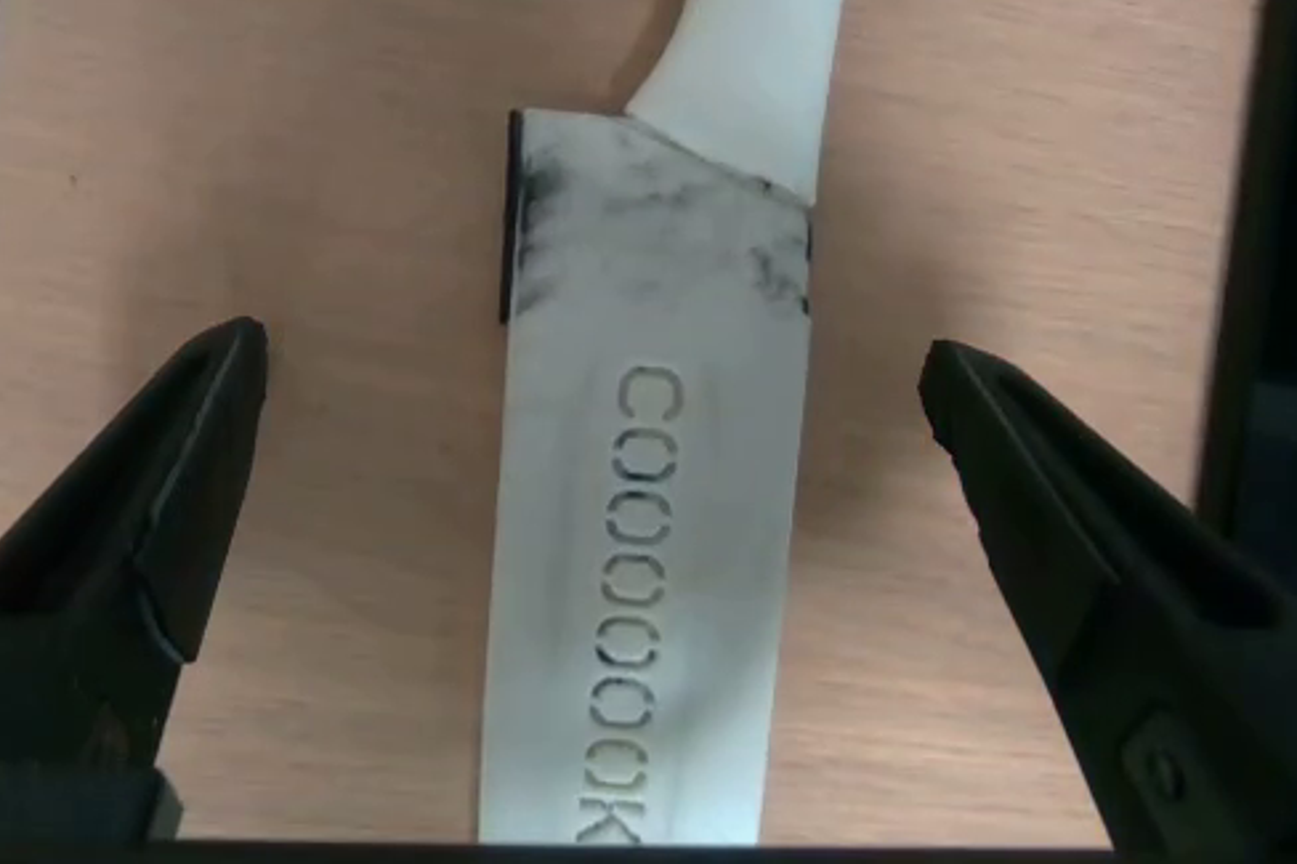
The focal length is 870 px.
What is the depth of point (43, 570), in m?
0.085
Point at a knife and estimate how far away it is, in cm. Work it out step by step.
Position in the image: (663, 190)
Edge pixels: (509, 356), (804, 389)
Apparent span = √((804 - 509)² + (389 - 356)²) = 297 px
Actual span ≈ 5.1 cm
Distance = focal length · actual span / apparent span = 870 · 5.1 / 297 = 14.9 cm
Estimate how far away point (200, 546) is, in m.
0.103
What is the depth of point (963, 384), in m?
0.121
